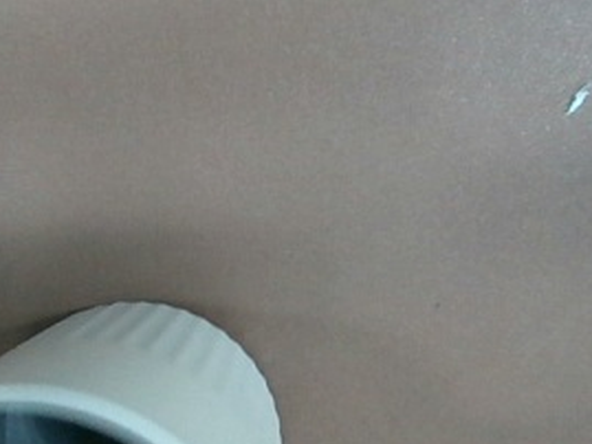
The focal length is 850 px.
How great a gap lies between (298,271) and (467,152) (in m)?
0.053

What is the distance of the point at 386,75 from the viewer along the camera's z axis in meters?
0.216

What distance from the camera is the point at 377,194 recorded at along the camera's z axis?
0.219 meters

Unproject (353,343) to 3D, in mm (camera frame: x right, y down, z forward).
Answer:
(15, 32, 223)

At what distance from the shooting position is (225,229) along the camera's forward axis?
22.0 cm

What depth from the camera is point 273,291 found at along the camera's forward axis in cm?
22.1

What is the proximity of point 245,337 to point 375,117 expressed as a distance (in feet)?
0.216

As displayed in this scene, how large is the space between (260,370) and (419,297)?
46 mm

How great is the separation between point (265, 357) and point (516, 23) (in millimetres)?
107

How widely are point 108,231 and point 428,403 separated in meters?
0.095

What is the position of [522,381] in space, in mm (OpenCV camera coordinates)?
(59, 42, 223)

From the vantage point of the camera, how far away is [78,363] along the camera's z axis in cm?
16.0

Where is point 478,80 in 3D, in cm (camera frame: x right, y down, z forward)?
(4.6, -3.6, 21.7)

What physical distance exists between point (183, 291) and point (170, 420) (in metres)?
0.077

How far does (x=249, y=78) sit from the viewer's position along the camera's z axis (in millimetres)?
217

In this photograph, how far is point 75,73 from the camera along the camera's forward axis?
0.715ft

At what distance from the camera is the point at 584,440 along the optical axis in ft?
0.734

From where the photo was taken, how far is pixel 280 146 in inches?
8.58
